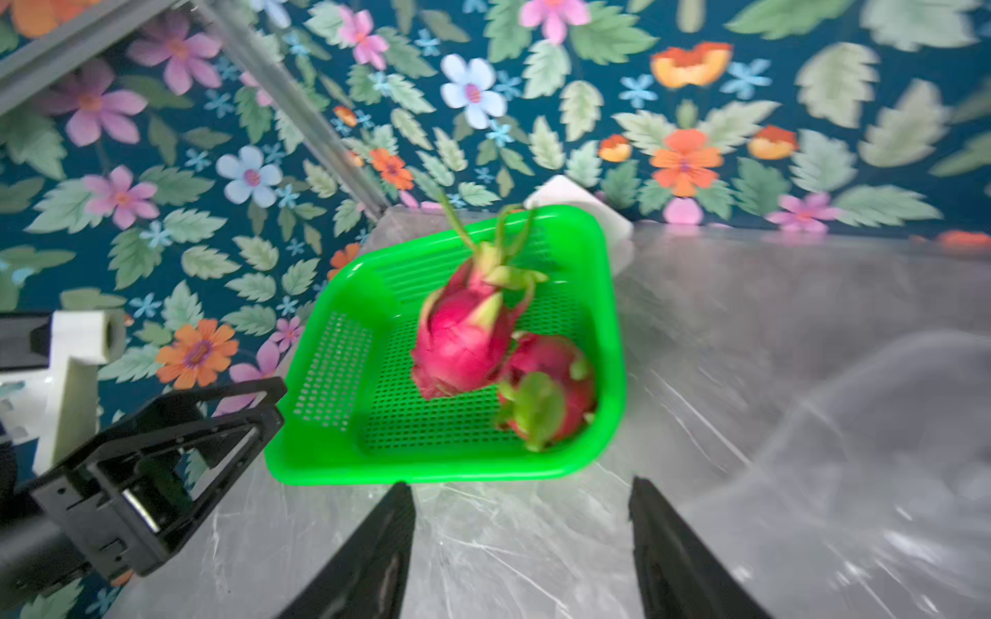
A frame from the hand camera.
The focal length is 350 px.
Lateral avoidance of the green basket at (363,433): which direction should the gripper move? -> right
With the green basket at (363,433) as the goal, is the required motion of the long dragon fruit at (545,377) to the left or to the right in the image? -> left
